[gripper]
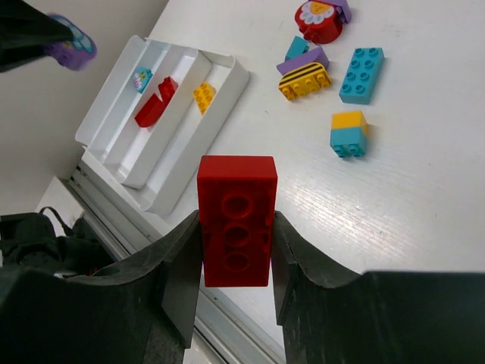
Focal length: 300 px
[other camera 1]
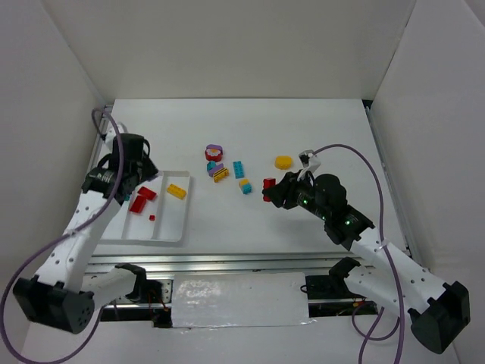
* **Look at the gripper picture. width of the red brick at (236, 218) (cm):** 3.0
